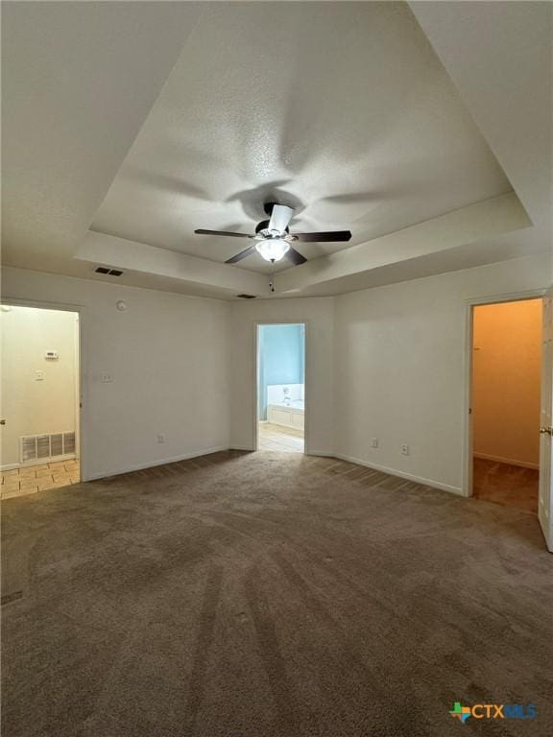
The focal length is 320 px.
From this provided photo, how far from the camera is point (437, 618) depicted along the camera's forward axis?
1812 mm

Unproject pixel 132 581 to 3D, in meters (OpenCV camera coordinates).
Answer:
(-0.95, 1.41, 2.12)

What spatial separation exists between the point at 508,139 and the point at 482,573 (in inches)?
103

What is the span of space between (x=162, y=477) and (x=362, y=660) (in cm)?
311

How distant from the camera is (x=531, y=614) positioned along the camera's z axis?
1846mm

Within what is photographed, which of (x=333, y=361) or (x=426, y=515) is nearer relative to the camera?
(x=426, y=515)

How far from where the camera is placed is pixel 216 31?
49.4 inches

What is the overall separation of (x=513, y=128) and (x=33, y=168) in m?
2.37

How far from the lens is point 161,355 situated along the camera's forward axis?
455 cm

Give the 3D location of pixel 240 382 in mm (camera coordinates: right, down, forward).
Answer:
(-588, 228, 5234)

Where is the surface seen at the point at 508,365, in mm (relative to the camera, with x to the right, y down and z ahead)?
(3441, -50, 4754)

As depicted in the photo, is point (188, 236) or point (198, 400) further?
point (198, 400)

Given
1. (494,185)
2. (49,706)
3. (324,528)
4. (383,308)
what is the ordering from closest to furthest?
(49,706) → (494,185) → (324,528) → (383,308)

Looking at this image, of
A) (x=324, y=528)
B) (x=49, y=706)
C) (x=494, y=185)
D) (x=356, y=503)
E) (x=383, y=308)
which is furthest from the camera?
(x=383, y=308)

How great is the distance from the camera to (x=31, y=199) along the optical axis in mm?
2027

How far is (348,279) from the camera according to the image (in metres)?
3.91

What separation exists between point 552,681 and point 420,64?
2821mm

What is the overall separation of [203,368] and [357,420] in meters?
2.46

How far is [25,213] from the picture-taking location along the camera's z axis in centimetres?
222

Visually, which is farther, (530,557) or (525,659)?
(530,557)

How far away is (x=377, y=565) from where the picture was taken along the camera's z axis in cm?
227

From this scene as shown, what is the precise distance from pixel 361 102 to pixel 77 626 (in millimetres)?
3142

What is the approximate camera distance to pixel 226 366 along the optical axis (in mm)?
5285
